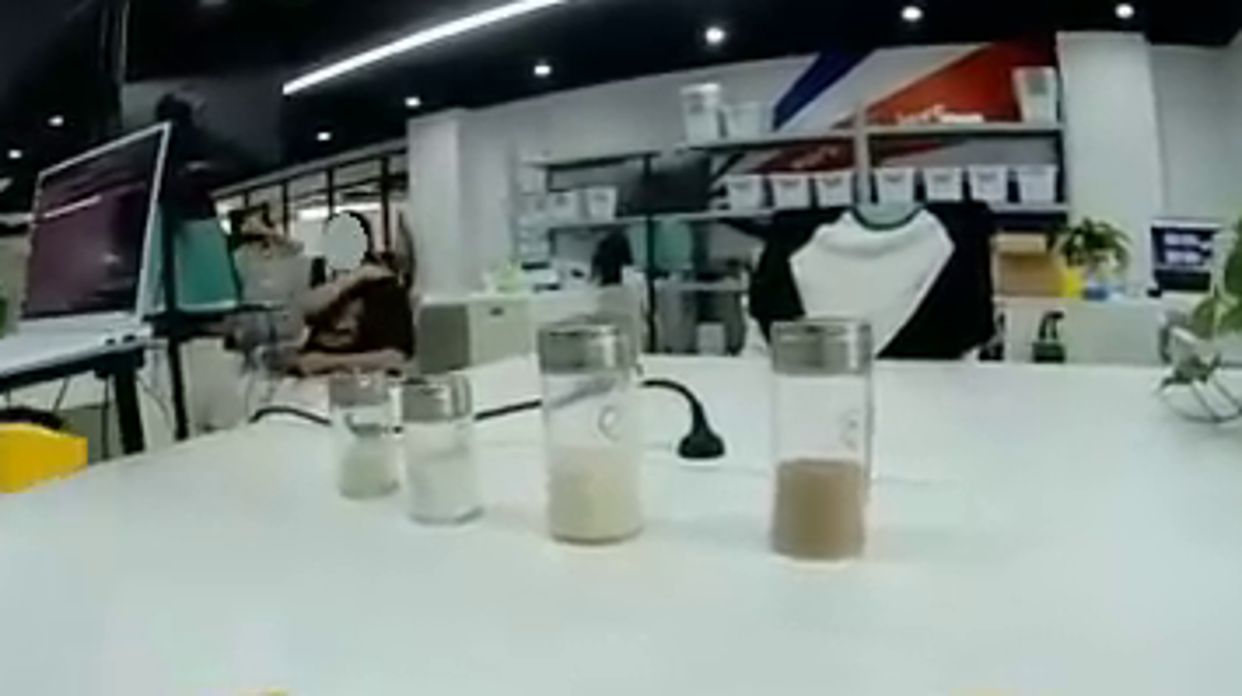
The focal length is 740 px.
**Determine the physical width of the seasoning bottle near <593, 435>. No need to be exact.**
5 centimetres

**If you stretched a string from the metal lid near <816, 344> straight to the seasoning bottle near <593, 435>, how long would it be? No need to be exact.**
13 centimetres

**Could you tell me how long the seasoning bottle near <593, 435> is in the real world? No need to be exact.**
12 centimetres

